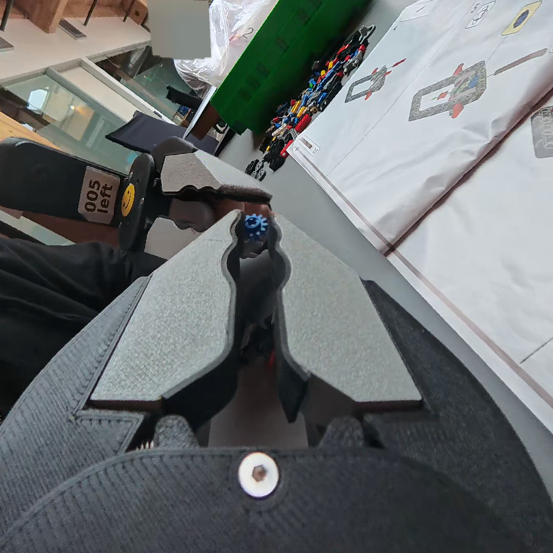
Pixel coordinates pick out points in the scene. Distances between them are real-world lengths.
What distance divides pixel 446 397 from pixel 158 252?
0.177m

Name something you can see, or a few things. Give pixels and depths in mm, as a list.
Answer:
- small blue gear (255, 227): 134 mm
- green bin (290, 52): 483 mm

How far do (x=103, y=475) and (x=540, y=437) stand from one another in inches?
4.83

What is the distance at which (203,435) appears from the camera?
244 millimetres

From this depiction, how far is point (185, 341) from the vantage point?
0.077m

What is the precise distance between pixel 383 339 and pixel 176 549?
0.055 meters

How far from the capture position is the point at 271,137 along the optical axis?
492mm

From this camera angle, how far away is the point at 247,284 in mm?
286

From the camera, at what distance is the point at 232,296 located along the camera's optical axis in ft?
0.294

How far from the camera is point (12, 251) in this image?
36.1 centimetres

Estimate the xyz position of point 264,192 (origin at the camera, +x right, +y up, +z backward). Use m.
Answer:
(-0.007, 0.040, -0.152)

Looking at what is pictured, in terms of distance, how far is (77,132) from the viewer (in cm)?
389.1

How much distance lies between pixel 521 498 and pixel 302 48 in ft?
1.877

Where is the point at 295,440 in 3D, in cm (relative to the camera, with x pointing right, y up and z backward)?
(0.8, -8.6, -18.5)

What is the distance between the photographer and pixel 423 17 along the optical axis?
0.297 metres
